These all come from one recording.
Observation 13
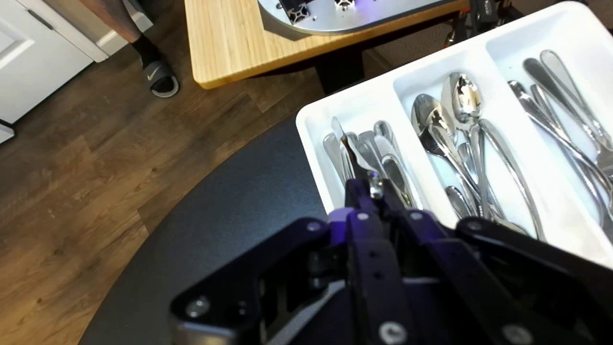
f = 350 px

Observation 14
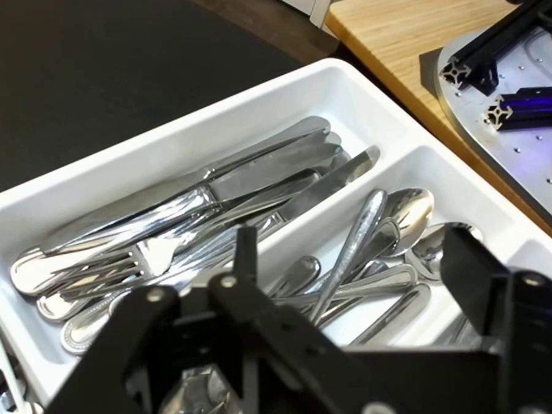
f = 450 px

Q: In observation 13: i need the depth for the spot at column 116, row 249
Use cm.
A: In camera coordinates, the spot at column 116, row 249 has a depth of 124.0cm.
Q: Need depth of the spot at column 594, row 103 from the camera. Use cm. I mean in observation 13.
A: The camera depth at the spot at column 594, row 103 is 32.8cm.
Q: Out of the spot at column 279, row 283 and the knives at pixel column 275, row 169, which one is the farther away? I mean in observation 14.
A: Comparing how far the spot at column 279, row 283 and the knives at pixel column 275, row 169 are from the camera, the farther is the knives at pixel column 275, row 169.
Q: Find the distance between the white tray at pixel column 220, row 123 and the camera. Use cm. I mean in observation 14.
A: As far as I can tell, the white tray at pixel column 220, row 123 is 29.3cm from the camera.
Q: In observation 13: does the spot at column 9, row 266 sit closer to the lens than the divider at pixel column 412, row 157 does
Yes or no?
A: No.
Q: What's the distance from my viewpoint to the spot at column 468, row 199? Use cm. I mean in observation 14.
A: The distance from the camera to the spot at column 468, row 199 is 31.2cm.
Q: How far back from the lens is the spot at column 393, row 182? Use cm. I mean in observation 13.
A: The depth of the spot at column 393, row 182 is 33.9cm.
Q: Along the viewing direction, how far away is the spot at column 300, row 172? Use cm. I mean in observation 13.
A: The distance between the camera and the spot at column 300, row 172 comes out to 38.0cm.
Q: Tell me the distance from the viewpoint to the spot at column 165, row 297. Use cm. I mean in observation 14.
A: Along the camera's viewing axis, the spot at column 165, row 297 is 11.2cm out.
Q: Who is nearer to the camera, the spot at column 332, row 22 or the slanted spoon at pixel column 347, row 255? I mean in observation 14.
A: Of the spot at column 332, row 22 and the slanted spoon at pixel column 347, row 255, the shallower in depth is the slanted spoon at pixel column 347, row 255.
